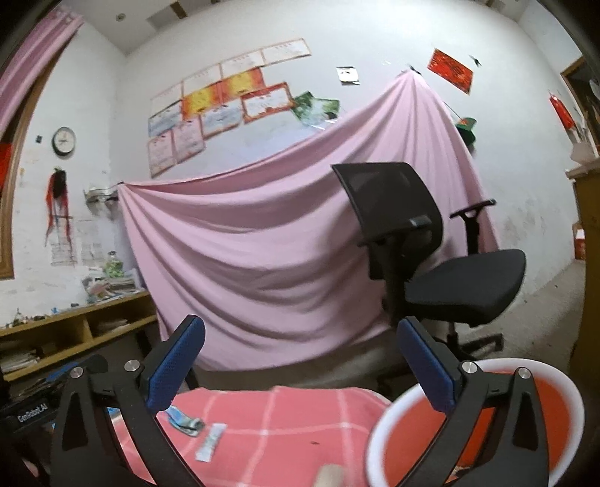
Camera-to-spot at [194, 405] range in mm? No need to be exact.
294mm
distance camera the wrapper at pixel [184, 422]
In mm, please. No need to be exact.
241mm
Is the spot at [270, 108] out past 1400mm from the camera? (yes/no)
no
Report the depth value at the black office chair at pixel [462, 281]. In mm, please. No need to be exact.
517mm
